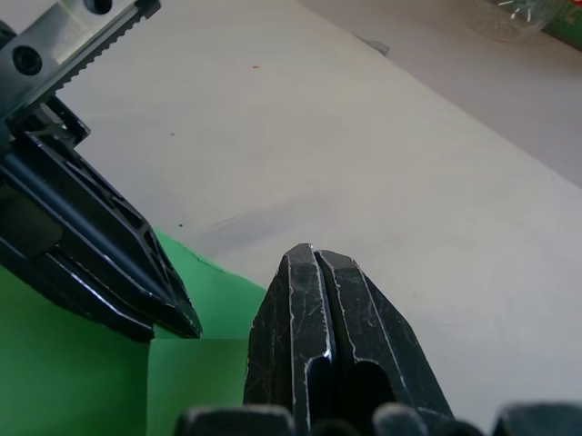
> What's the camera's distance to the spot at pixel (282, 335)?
2.4 inches.
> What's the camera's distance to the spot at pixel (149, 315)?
4.2 inches.
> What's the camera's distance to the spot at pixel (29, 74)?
3.3 inches.
